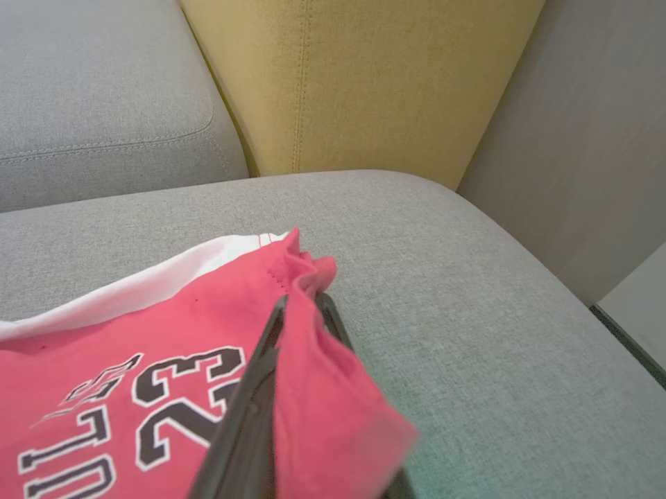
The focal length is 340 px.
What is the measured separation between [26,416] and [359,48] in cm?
37.4

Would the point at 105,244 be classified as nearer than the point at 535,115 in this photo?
Yes

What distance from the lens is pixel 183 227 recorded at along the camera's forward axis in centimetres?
22.7

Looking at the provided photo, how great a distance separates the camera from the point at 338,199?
282 mm

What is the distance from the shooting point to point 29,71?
0.41 m

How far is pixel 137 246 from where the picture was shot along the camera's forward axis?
0.20 meters

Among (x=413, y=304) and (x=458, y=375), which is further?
(x=413, y=304)

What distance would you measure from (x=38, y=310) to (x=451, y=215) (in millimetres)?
287

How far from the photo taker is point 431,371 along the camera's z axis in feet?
0.56

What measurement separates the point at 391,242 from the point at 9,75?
517 millimetres

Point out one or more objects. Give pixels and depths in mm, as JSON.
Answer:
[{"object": "pale wall panel", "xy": [605, 138], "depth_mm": 400}]

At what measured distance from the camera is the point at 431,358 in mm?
176

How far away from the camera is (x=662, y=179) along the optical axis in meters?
0.38

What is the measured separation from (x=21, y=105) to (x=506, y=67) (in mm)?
562

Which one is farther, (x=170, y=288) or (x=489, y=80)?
(x=489, y=80)

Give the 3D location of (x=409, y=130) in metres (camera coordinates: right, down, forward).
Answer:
(0.090, -0.141, 0.430)

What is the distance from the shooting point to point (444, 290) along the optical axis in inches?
8.52

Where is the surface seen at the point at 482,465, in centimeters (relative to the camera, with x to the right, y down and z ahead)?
(6.3, 9.1, 14.2)
